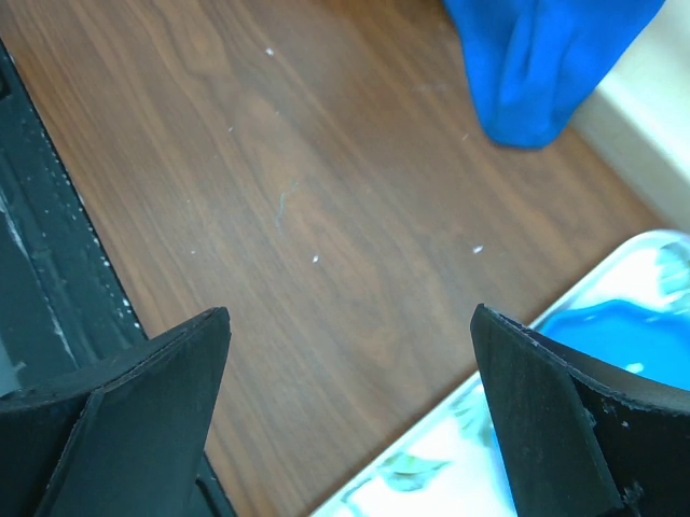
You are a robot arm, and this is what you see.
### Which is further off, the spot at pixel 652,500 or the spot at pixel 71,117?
Out of the spot at pixel 652,500 and the spot at pixel 71,117, the one further from the camera is the spot at pixel 71,117.

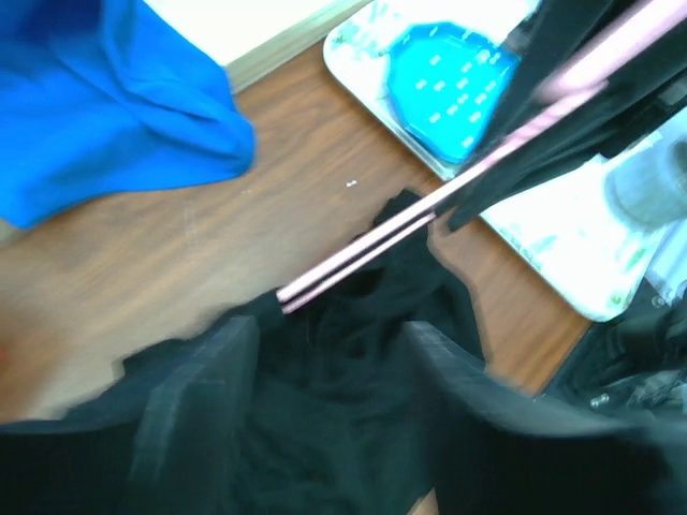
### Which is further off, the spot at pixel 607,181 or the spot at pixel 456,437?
Out of the spot at pixel 607,181 and the spot at pixel 456,437, the one further from the camera is the spot at pixel 607,181.

